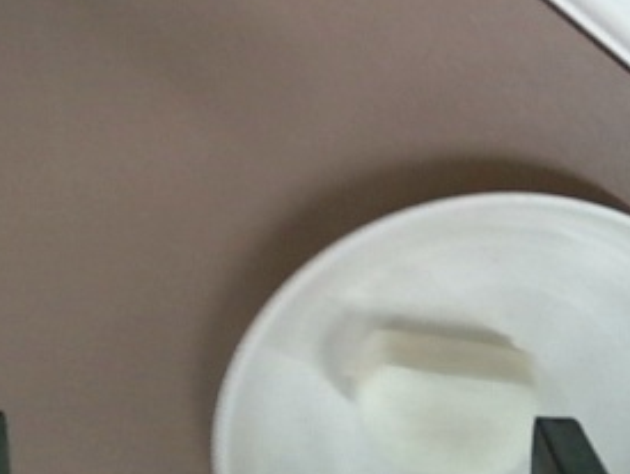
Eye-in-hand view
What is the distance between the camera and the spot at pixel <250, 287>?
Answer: 322 millimeters
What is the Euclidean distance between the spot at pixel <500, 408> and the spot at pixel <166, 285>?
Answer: 129 millimeters
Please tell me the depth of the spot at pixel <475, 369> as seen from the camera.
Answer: 326 millimeters
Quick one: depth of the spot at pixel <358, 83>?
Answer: 293 millimeters
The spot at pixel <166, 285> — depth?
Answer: 322 millimeters
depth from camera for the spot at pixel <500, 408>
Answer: 330 millimeters
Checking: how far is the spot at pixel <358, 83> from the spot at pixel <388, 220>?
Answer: 47 millimeters
